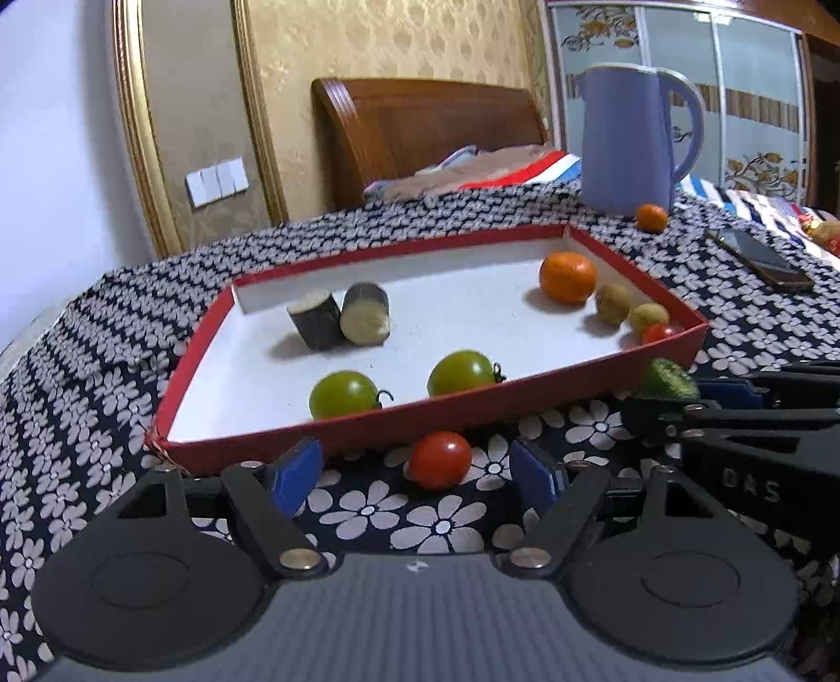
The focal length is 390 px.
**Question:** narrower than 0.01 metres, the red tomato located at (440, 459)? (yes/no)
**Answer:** no

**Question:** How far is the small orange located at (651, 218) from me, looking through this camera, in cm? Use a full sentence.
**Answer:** Seen from the camera, the small orange located at (651, 218) lies at a depth of 41.5 centimetres.

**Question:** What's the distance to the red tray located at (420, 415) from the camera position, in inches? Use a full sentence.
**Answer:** The camera sees the red tray located at (420, 415) at a depth of 6.8 inches.

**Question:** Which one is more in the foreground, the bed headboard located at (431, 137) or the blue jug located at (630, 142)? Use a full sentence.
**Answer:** Between the bed headboard located at (431, 137) and the blue jug located at (630, 142), the one closer to the camera is the blue jug.

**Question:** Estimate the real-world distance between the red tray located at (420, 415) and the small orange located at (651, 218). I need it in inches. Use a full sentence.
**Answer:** The red tray located at (420, 415) and the small orange located at (651, 218) sit about 16.9 inches from each other.

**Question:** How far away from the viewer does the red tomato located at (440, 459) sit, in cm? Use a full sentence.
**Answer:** The distance from the camera to the red tomato located at (440, 459) is 16.1 centimetres.

